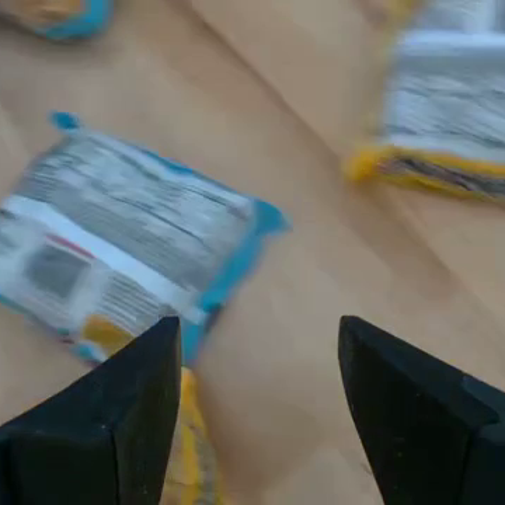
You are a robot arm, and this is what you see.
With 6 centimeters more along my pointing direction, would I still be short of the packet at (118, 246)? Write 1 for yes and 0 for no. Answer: 1
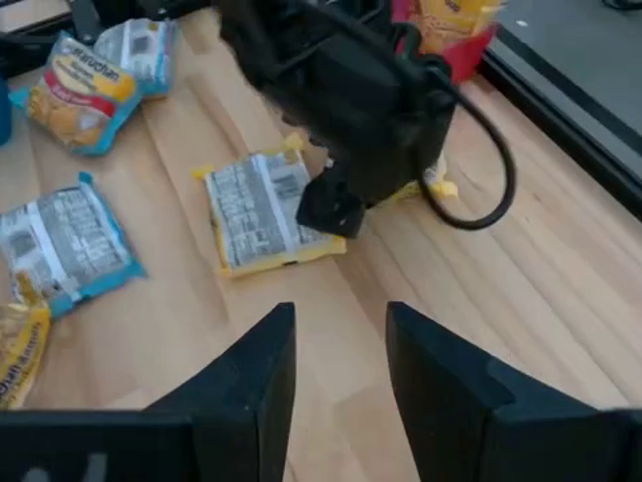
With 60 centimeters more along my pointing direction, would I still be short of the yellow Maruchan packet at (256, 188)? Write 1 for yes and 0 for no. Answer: 0
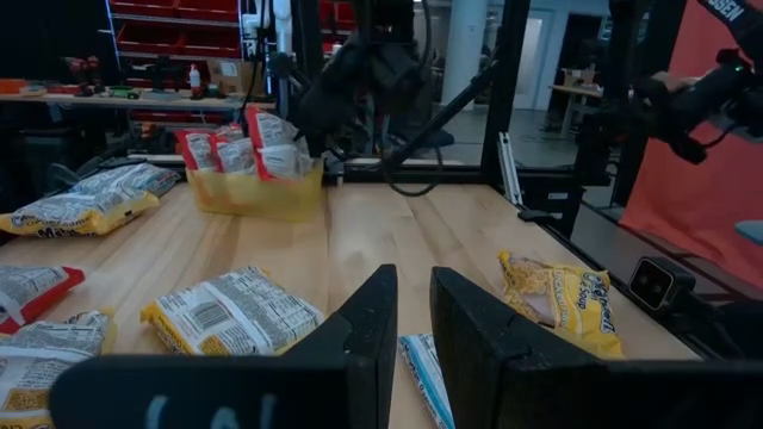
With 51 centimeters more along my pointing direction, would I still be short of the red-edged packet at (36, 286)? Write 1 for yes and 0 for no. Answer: 0
